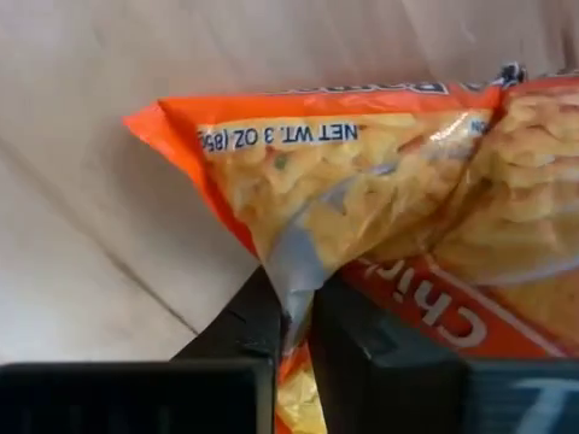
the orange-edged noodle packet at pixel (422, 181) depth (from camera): 8.3 cm
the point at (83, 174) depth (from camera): 9.1 cm
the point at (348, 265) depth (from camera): 9.2 cm
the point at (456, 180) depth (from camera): 8.6 cm
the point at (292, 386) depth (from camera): 9.6 cm
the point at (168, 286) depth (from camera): 11.1 cm
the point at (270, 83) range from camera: 9.5 cm
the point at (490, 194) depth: 8.4 cm
